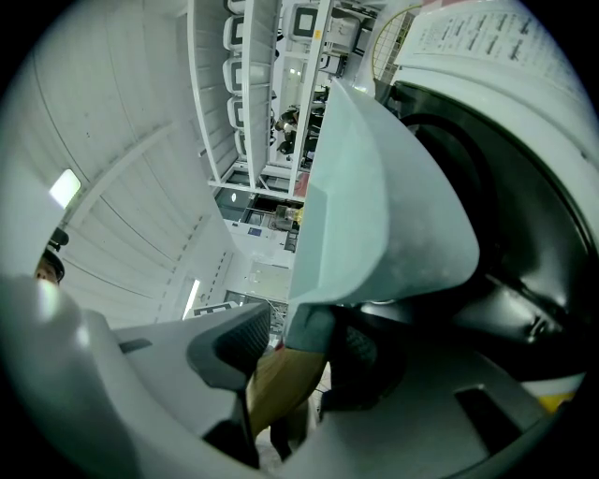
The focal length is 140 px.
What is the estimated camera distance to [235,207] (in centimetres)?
521.5

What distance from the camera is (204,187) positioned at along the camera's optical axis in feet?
7.56

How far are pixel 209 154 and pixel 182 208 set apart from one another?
151.7 centimetres

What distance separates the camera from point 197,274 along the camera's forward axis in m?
2.81

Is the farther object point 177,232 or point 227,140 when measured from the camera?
point 177,232

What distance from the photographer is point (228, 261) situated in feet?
13.74

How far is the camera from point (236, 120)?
95.9cm

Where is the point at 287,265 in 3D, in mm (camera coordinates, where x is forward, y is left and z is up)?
(4236, 357, -818)

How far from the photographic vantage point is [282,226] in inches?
199.42

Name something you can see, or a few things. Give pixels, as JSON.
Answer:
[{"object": "handle", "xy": [280, 384]}, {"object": "pan", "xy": [374, 178]}]

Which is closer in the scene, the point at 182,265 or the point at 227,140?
the point at 227,140

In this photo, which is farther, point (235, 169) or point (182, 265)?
point (235, 169)

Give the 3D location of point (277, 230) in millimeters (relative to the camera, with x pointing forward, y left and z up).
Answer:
(4962, 778, 263)

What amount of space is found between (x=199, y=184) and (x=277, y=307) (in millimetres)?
3638

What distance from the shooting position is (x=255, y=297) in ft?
12.84

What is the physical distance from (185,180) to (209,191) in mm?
536

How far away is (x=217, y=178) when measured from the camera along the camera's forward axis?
4.503 feet

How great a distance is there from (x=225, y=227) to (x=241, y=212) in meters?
1.88
